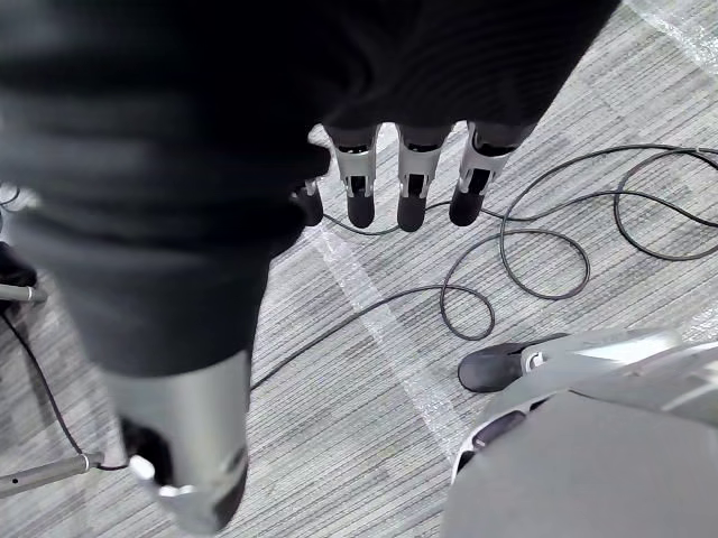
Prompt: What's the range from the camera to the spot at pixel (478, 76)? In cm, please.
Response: 7 centimeters.

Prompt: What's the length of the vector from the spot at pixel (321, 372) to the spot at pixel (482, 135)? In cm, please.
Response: 57 centimeters.

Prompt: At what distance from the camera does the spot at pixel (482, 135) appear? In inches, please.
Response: 4 inches.

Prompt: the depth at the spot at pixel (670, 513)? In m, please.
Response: 0.11 meters.

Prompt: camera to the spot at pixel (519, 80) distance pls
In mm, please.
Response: 77 millimeters.

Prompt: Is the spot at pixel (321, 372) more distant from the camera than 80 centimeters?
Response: No.

